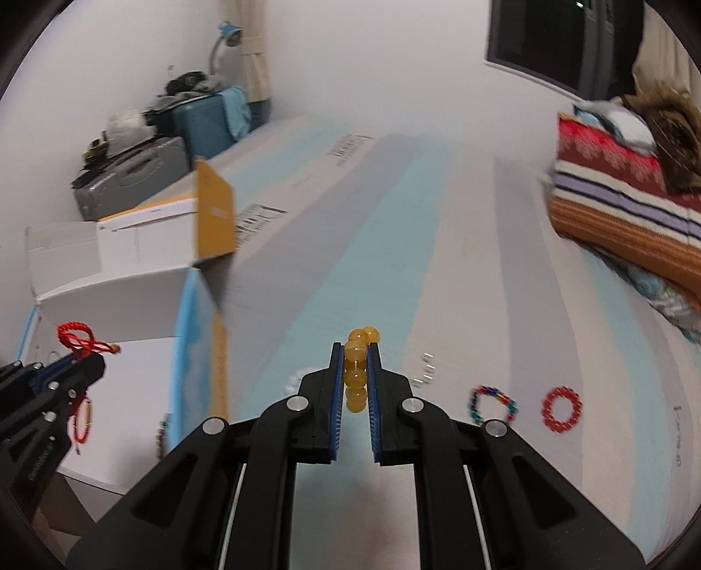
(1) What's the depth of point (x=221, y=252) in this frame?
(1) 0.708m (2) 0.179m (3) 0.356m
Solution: 3
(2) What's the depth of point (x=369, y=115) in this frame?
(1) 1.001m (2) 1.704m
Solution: 1
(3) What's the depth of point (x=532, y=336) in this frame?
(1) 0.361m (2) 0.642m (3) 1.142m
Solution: 1
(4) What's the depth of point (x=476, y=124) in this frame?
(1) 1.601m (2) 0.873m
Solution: 2
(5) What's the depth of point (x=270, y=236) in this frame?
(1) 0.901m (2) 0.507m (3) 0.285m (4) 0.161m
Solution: 2
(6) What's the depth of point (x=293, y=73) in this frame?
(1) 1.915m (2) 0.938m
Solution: 2
